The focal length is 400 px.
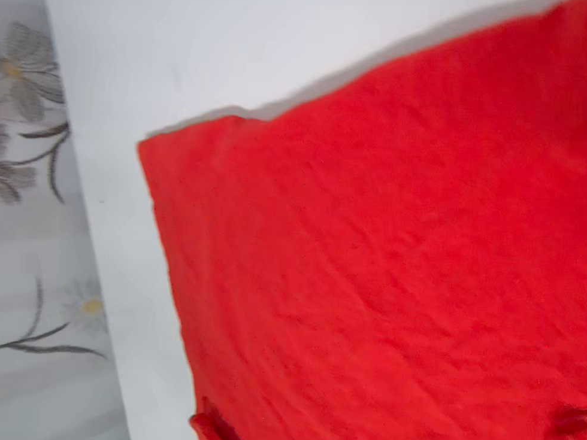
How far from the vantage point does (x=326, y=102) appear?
20.7 cm

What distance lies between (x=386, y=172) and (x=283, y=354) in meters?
0.145

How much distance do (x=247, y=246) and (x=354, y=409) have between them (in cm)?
12.2

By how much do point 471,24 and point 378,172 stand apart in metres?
0.068

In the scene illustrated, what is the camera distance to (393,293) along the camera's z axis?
0.618 feet

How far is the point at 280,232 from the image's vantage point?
25.5cm

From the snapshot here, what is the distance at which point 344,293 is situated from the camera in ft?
0.712

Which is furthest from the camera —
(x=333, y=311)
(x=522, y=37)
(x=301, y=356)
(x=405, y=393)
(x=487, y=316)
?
(x=301, y=356)

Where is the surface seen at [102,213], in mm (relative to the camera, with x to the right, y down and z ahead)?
(-197, -3, 517)

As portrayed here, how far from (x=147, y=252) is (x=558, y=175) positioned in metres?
0.386

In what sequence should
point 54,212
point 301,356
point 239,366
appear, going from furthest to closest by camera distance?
point 54,212 → point 239,366 → point 301,356

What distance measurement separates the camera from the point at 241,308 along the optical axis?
30.8 centimetres

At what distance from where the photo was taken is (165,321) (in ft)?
1.417

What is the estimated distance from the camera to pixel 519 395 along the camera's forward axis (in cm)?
14.1

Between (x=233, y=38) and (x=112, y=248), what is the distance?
12.37 inches

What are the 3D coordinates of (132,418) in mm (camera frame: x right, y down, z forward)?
(-207, 252, 601)

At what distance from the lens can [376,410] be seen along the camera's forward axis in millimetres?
210

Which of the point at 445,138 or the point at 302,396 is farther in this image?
the point at 302,396

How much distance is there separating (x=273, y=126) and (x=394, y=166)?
0.291ft

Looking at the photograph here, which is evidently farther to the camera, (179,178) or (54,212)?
(54,212)

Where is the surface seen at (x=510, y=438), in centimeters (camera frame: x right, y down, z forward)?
(9.0, 8.6, 14.7)

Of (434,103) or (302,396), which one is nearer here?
(434,103)

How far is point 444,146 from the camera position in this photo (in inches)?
6.15
